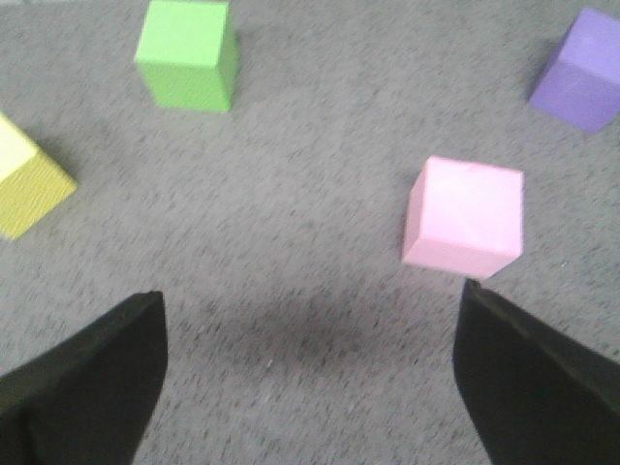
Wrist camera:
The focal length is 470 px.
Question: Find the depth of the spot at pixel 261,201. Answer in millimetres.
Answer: 371 mm

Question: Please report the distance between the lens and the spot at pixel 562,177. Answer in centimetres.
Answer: 38.0 cm

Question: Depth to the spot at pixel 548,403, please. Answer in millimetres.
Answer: 76 mm

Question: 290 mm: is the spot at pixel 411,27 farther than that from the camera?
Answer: Yes

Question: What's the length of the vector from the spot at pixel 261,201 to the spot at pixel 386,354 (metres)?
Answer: 0.146 m

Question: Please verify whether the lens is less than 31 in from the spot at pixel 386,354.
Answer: Yes

